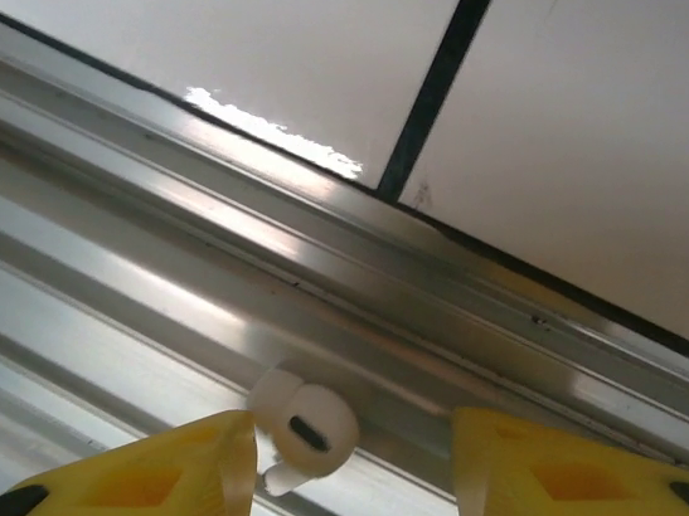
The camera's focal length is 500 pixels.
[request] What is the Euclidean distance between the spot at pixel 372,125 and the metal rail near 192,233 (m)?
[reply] Around 0.046 m, point to point.
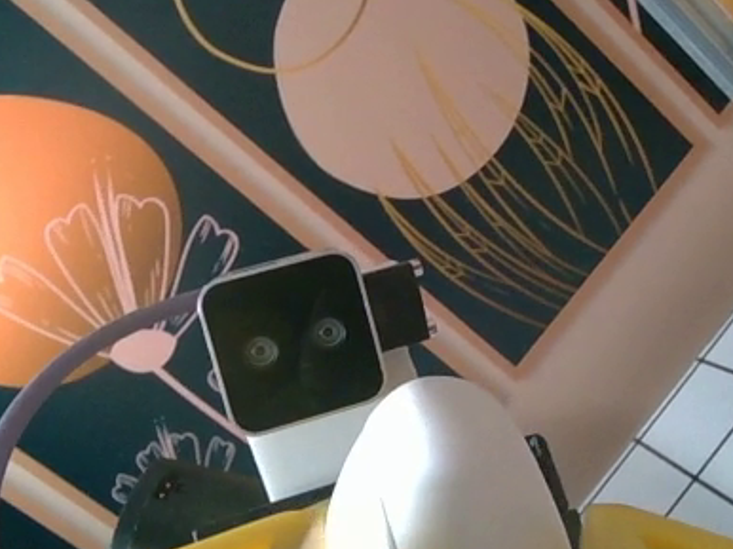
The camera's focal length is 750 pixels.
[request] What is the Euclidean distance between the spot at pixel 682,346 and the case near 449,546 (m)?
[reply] Around 0.742 m, point to point.
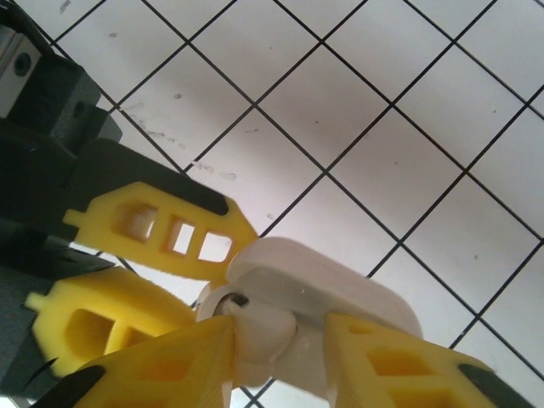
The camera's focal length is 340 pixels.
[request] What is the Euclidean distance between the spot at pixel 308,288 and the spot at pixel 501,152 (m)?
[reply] Around 0.345 m, point to point.
